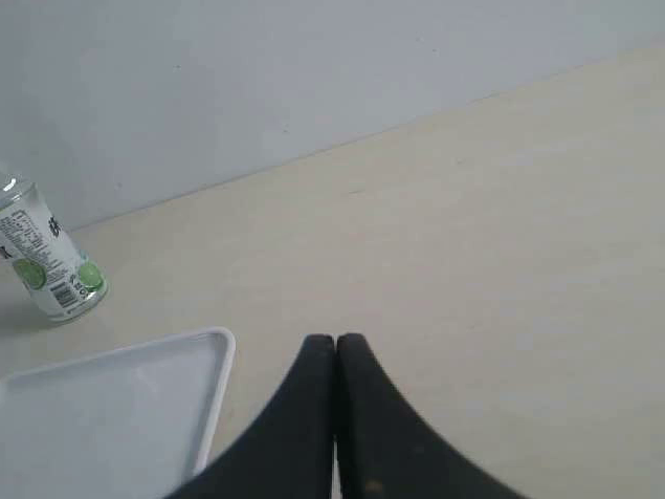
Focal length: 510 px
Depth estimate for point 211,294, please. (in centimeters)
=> About 49.6cm.
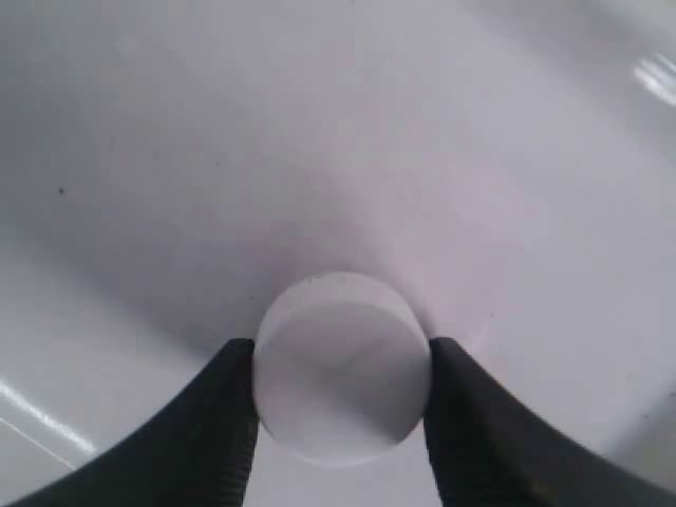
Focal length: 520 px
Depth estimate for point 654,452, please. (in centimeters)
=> About 12.4cm.
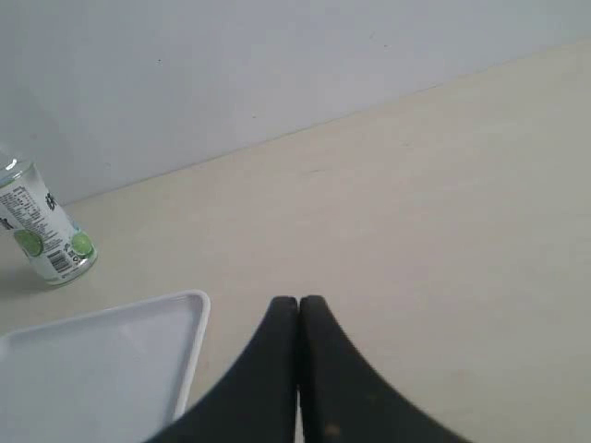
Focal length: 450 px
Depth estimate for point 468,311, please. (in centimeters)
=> About 32.6cm.
